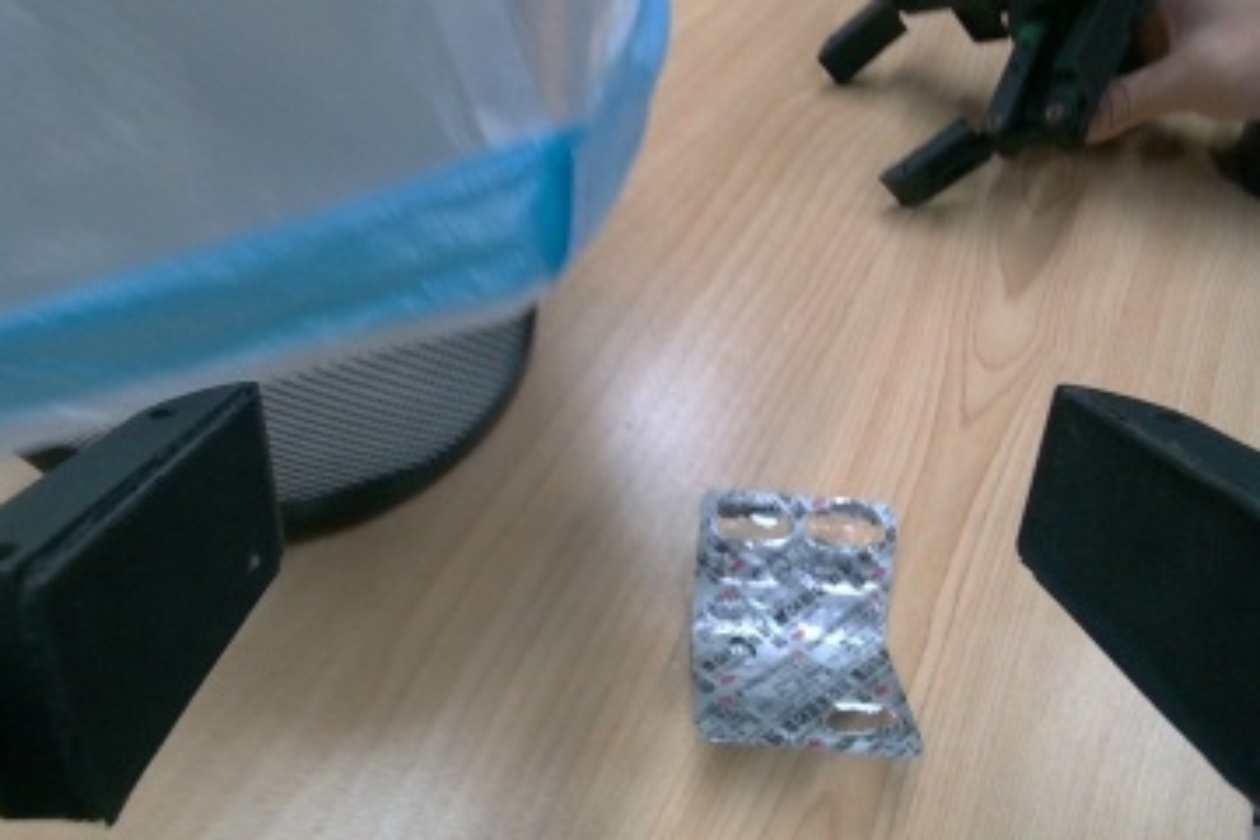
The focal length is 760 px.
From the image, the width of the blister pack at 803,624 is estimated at 2 inches.
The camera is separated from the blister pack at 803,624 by 9 inches.
